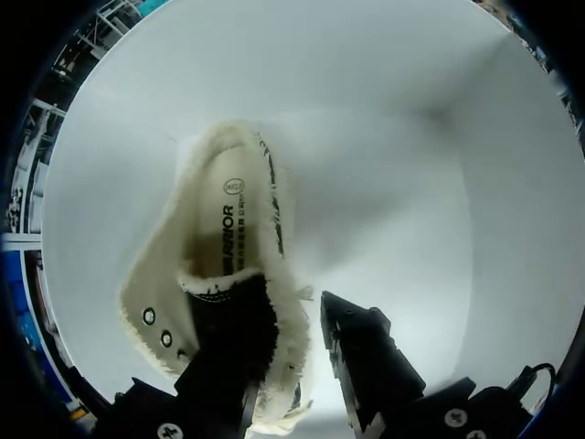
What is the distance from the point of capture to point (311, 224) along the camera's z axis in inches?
5.76

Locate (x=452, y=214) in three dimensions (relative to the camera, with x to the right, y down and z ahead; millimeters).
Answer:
(143, -10, 136)

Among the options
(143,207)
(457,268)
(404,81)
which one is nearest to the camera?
(404,81)

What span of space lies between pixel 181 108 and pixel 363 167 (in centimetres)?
15.8

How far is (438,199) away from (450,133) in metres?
0.083

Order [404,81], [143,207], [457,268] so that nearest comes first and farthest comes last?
[404,81] → [457,268] → [143,207]

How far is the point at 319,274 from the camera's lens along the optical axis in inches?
5.67

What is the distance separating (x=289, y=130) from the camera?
0.494ft

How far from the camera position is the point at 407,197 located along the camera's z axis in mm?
140

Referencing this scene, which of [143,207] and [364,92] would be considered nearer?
[364,92]

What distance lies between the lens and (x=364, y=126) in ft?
0.478

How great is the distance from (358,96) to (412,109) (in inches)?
2.43

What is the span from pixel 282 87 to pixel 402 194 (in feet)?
0.420

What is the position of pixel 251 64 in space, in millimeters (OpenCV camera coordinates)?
(-30, -105, 91)

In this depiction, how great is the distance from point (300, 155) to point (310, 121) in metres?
0.035

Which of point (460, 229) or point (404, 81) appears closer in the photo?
point (404, 81)

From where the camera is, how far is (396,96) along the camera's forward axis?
0.131 meters

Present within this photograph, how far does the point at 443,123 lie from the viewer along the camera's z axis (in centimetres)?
14.1

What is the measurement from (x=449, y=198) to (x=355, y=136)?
0.105 metres

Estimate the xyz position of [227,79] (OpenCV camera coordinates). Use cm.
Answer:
(-5.0, -10.2, 9.9)

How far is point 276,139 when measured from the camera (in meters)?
0.151

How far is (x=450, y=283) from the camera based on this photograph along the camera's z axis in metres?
0.133
